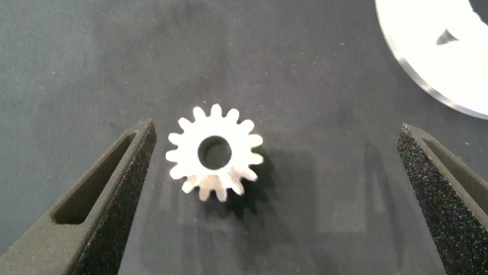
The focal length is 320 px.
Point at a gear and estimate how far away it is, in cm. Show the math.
Position in the image: (217, 180)
Opposite edges: (170, 150), (259, 154)
Size in pixels = √((259 - 170)² + (154 - 150)²) = 89 px
True size ≈ 3.8 cm
Distance = focal length · true size / size in pixels = 320 · 3.8 / 89 = 13.7 cm
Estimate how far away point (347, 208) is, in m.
0.16
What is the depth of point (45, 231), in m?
0.07
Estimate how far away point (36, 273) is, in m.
0.07
